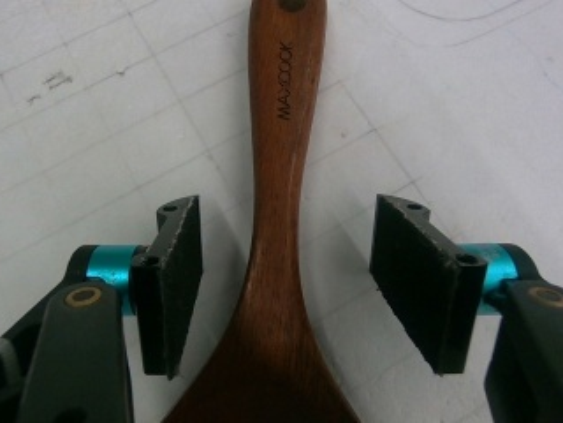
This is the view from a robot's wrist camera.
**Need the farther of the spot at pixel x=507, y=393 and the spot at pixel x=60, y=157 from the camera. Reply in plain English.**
The spot at pixel x=60, y=157 is more distant.

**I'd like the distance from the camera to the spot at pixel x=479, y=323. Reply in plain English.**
102 millimetres, roughly.

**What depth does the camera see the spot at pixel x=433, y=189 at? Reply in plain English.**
The spot at pixel x=433, y=189 sits about 116 millimetres away.

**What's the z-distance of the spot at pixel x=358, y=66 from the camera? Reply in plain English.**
126 millimetres.

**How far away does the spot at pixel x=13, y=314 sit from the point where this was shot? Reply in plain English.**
Roughly 99 millimetres from the viewpoint.

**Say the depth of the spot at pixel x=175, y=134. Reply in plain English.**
116 millimetres, roughly.

